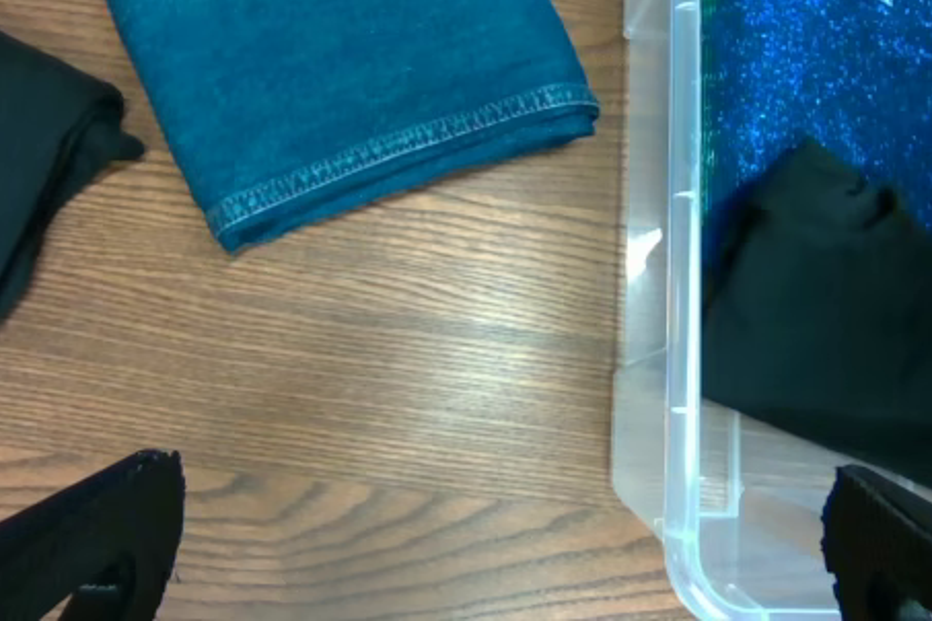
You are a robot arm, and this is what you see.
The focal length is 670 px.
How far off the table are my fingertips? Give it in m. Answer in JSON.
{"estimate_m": 0.268}
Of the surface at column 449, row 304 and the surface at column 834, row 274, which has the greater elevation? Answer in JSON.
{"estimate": "surface at column 834, row 274"}
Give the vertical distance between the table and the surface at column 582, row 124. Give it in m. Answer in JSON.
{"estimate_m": 0.036}
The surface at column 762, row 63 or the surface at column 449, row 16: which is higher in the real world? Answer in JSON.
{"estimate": "surface at column 449, row 16"}
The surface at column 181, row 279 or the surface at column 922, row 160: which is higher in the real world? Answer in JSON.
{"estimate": "surface at column 922, row 160"}
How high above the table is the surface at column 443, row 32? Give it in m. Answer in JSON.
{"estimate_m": 0.055}
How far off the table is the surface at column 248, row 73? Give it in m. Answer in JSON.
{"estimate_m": 0.053}
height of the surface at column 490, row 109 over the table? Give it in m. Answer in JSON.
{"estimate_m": 0.052}
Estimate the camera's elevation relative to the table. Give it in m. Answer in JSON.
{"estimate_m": 0.367}
